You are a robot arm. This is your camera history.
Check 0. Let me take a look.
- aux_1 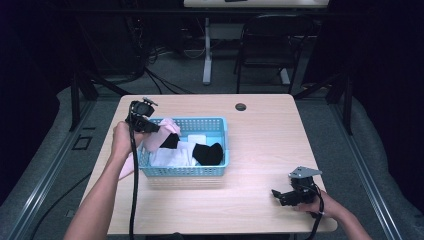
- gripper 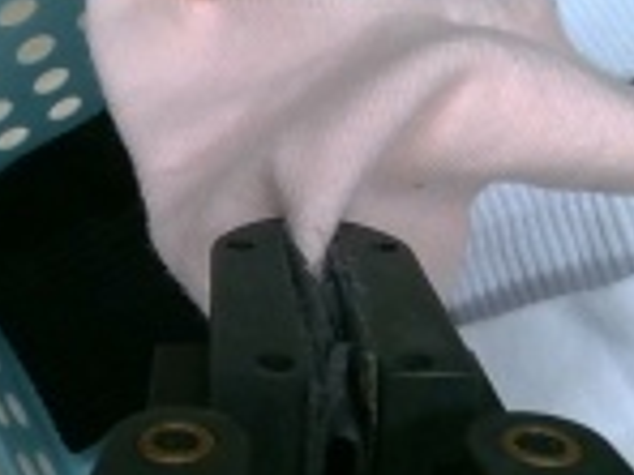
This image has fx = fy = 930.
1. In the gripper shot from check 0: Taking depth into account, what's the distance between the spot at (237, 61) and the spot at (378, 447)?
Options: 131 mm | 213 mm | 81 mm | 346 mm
81 mm
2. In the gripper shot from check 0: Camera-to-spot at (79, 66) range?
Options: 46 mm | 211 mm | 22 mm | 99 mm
211 mm
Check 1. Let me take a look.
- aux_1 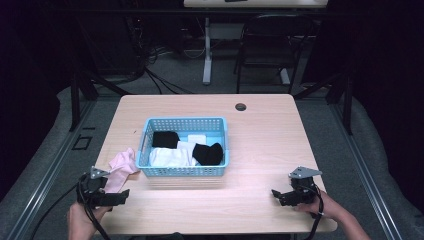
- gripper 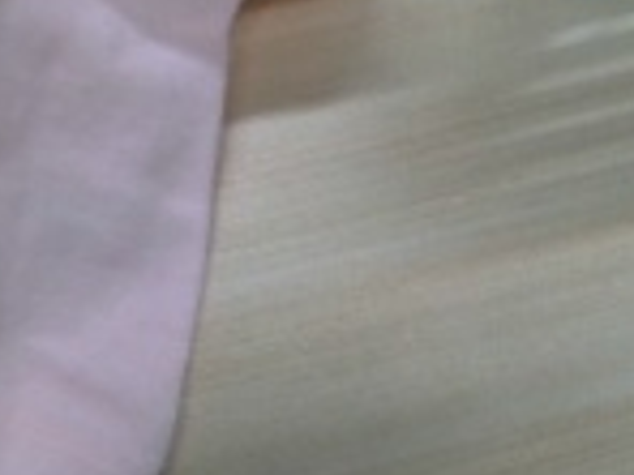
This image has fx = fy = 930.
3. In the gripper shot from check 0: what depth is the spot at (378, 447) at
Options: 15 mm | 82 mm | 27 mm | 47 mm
82 mm
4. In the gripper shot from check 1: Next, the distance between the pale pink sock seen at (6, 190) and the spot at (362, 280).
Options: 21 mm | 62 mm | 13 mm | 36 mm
62 mm
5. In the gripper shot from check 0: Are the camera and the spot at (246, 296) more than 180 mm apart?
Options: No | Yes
No
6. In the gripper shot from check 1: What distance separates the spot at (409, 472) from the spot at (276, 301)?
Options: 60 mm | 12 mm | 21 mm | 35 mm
35 mm
